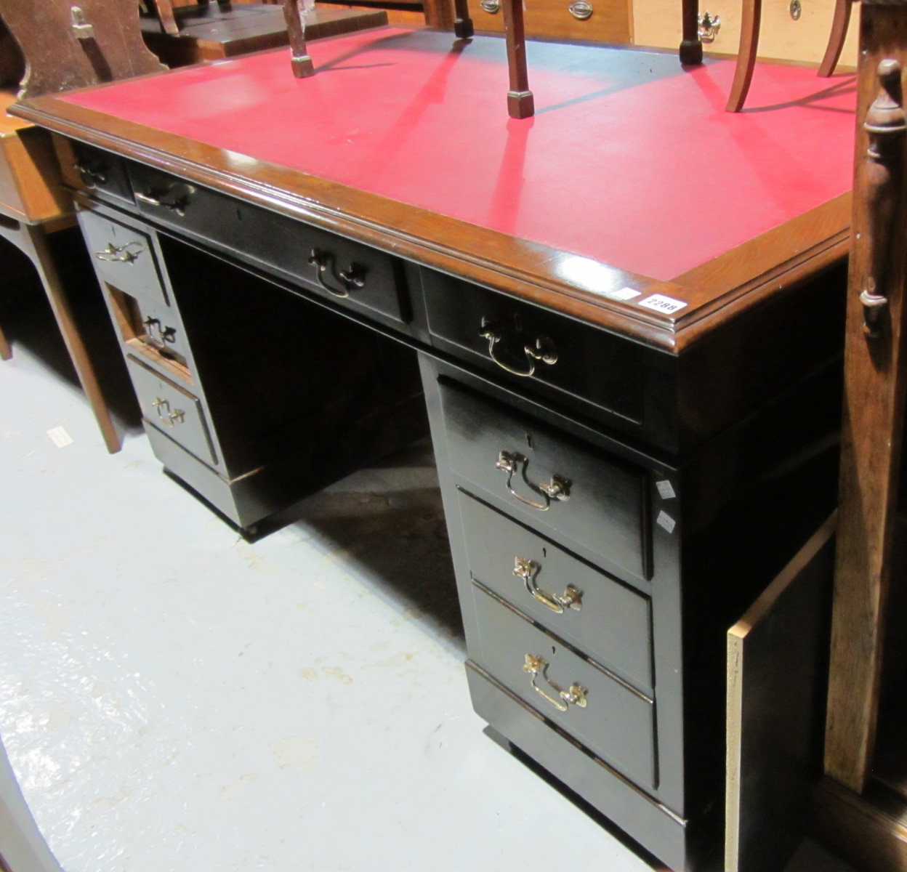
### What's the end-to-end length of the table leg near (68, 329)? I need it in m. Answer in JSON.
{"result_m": 0.61}

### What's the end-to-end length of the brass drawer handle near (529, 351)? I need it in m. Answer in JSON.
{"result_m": 0.11}

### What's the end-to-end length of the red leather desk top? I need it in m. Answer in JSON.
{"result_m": 1.32}

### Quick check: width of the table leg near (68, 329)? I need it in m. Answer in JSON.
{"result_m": 0.04}

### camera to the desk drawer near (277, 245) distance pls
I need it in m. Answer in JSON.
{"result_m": 2.48}

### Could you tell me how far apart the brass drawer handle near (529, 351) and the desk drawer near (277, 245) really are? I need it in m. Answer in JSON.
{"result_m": 0.62}

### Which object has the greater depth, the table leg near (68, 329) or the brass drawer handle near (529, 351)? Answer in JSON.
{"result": "table leg"}

